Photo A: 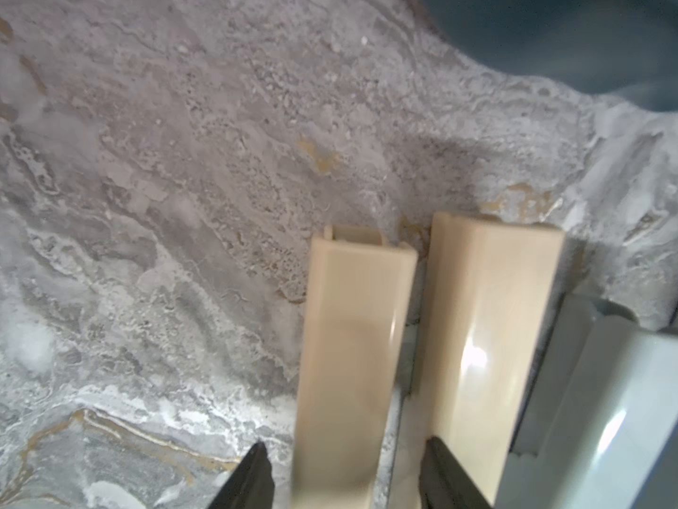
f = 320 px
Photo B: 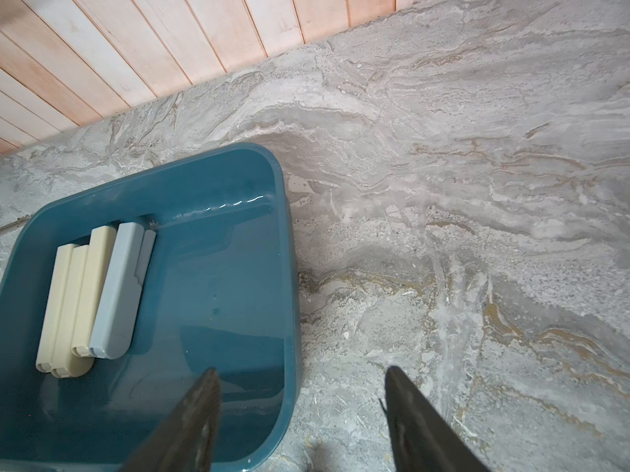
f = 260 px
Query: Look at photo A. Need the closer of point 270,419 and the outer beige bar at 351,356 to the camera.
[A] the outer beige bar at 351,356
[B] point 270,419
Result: A
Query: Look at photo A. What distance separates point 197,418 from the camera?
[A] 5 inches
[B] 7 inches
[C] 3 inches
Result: A
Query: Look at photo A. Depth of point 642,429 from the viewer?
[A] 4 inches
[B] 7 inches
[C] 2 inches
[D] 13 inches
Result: A
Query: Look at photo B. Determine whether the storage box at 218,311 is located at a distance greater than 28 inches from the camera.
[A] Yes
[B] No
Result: B
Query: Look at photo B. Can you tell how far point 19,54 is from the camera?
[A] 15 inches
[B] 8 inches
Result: A
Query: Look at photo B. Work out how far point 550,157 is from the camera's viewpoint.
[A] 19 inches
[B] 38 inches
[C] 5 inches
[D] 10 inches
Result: D
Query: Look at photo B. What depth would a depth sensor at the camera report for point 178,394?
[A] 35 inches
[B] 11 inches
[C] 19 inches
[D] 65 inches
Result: B
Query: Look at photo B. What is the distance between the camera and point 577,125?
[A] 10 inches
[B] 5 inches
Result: A
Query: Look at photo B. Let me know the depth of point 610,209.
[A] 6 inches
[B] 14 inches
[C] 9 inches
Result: C
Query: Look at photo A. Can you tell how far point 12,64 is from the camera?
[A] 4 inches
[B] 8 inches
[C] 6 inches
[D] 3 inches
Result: A
